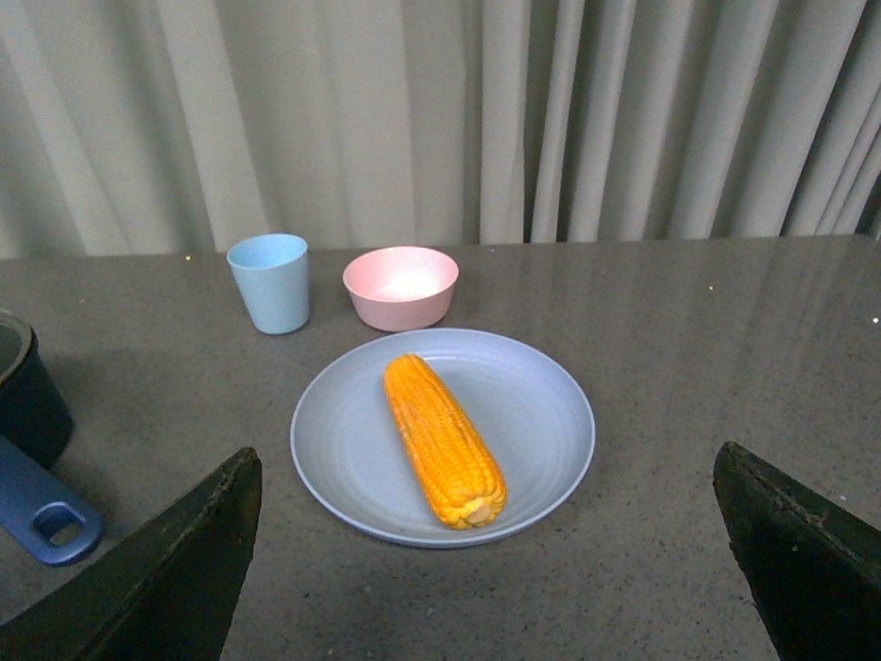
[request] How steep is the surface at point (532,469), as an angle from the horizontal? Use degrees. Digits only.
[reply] 6
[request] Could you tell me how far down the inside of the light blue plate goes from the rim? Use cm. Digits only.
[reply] 2.3
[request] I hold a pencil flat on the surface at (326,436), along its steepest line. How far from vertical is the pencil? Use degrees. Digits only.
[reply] 58
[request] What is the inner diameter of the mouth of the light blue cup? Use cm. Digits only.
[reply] 7.0
